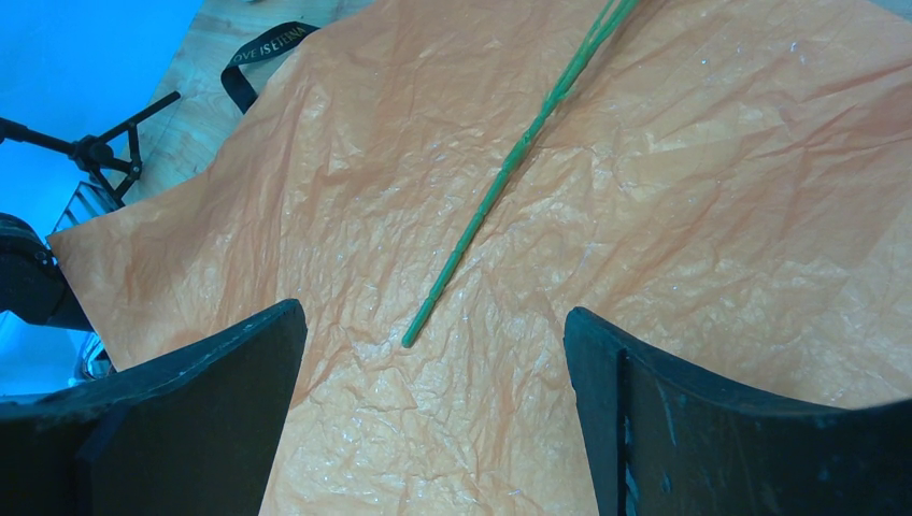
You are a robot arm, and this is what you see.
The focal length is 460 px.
For the fingers to line up with the paper at [701, 215], the hand should shift five inches to the right.
For the fingers to line up with the black strap at [286, 34], the hand should shift six inches to the left.
Seen from the camera, the paper at [701, 215] lies at a depth of eight inches.
